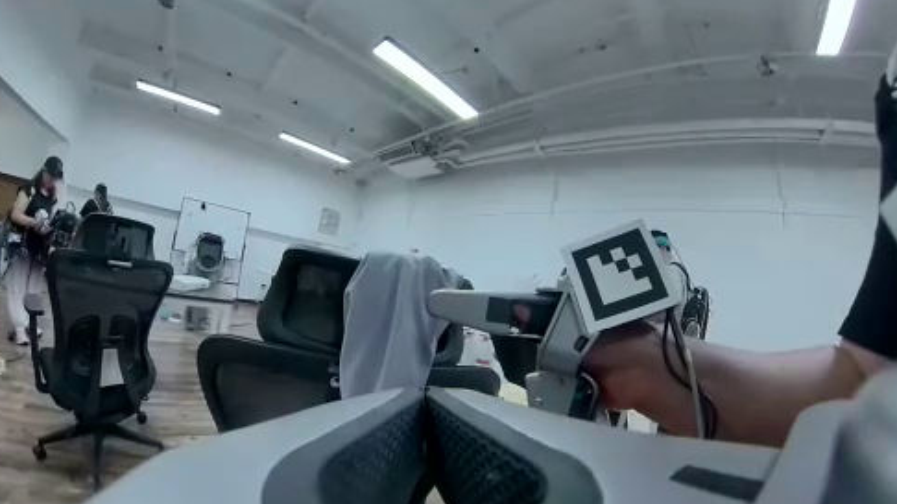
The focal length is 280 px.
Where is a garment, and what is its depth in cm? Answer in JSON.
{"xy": [386, 320], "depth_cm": 28.3}
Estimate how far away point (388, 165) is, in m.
4.575
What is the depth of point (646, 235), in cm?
16.2
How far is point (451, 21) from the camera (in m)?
2.438
